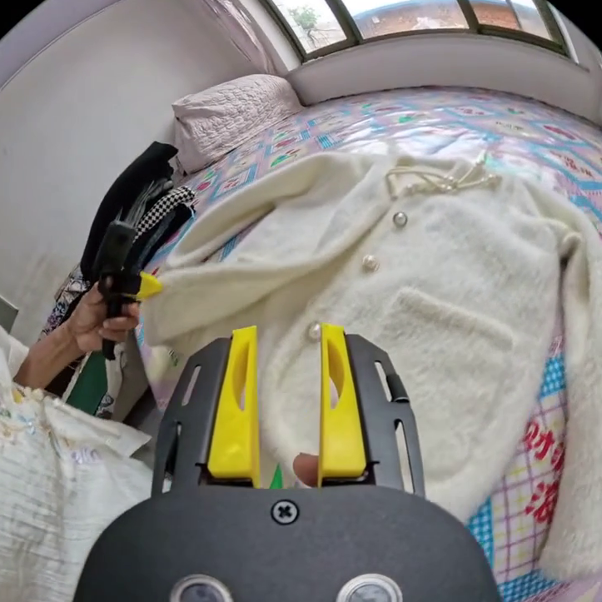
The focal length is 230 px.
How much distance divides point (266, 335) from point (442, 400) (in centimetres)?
22.2

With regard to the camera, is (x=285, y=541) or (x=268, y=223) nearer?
(x=285, y=541)

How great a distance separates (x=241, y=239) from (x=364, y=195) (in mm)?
292

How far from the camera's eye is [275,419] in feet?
0.779

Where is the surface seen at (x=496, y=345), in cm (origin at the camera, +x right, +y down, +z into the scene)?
(18.9, 3.6, 17.7)

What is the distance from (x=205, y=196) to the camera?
1003mm

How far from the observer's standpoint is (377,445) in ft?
0.195

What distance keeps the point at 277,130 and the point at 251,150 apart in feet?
0.979

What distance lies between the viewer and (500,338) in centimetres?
17.8

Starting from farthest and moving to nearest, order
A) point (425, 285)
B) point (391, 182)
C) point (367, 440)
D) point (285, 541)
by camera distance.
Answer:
point (391, 182)
point (425, 285)
point (367, 440)
point (285, 541)

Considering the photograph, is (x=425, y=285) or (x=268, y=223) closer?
(x=425, y=285)

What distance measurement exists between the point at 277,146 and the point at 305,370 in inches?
44.87

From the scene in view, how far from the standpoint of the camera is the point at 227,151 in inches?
59.75

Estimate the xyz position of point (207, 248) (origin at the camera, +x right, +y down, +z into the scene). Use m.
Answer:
(-0.232, -0.136, 0.558)

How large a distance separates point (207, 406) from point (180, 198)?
96.4 centimetres

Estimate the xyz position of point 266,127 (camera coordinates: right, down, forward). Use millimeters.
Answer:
(-254, -1353, 1559)

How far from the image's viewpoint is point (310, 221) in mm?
431

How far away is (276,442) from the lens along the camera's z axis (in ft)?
0.728

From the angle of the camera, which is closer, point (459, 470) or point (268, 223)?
point (459, 470)

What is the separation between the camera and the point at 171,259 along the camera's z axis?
0.576 metres

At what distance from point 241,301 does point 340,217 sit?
0.222 meters

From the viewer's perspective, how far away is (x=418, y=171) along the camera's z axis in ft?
1.300

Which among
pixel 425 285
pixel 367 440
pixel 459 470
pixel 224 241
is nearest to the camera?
pixel 367 440
